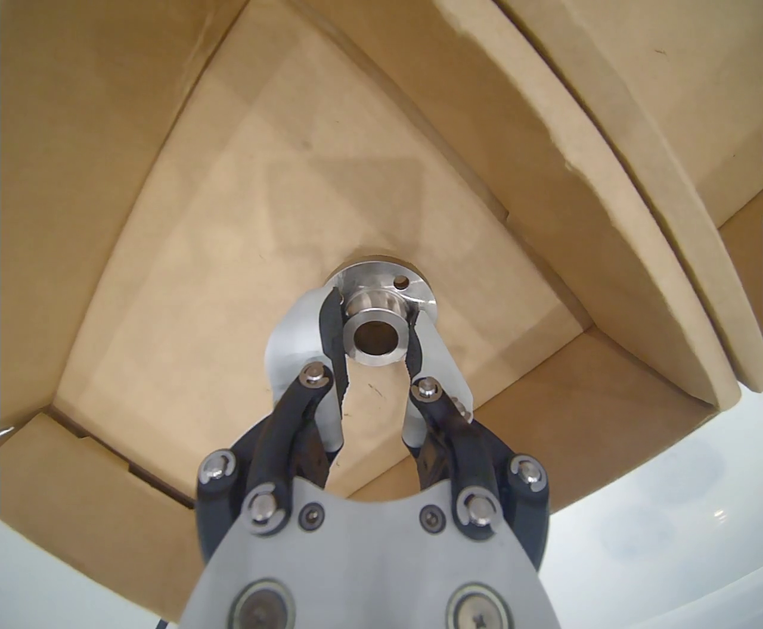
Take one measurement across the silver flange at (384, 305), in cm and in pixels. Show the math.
Physical size ≈ 4.5 cm
Endpoints: (372, 259), (399, 360)
Apparent size = √((399 − 372)² + (360 − 259)²) = 105 px
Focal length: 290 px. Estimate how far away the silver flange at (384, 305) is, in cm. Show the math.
Distance = focal length × physical size / apparent size = 290 × 4.5 / 105 = 12.4 cm
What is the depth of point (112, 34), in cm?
7.6
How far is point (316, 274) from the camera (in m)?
0.14
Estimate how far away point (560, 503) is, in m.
0.10
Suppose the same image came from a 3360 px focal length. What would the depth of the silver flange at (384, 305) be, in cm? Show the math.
Distance = focal length × physical size / apparent size = 3360 × 4.5 / 105 = 144.0 cm
